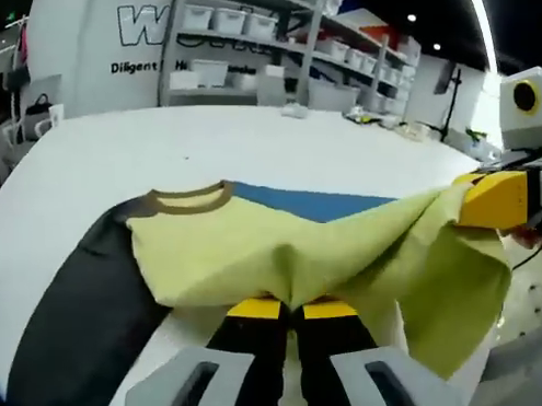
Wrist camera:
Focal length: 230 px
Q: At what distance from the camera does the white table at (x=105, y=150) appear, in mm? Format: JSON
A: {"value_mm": 442}
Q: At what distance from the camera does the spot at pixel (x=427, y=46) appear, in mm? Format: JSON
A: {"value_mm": 3665}
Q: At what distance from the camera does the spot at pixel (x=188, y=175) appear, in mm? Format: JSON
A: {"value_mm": 402}
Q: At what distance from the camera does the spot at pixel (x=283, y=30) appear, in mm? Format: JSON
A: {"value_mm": 2430}
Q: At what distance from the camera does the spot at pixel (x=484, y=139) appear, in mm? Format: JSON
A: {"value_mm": 2458}
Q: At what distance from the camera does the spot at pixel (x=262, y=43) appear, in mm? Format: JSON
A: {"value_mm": 1853}
